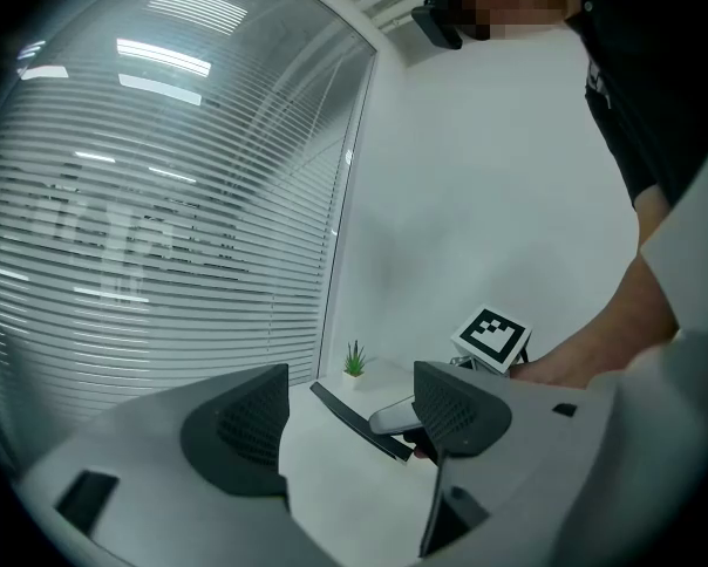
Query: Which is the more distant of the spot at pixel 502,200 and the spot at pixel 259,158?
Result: spot at pixel 502,200
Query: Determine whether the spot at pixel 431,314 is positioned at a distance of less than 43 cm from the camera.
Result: No
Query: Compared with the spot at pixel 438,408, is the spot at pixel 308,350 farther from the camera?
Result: Yes
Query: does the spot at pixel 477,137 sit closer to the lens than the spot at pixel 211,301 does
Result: No
